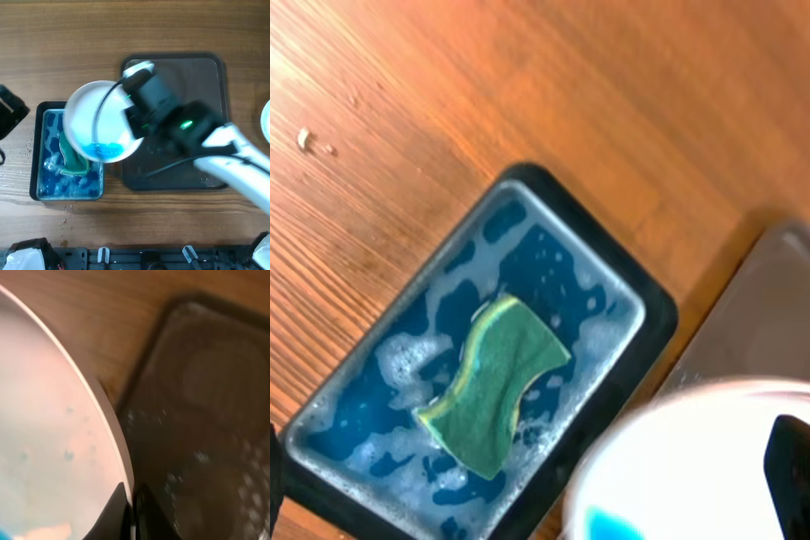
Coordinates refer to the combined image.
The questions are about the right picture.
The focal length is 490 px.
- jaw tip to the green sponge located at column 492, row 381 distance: 281 millimeters.
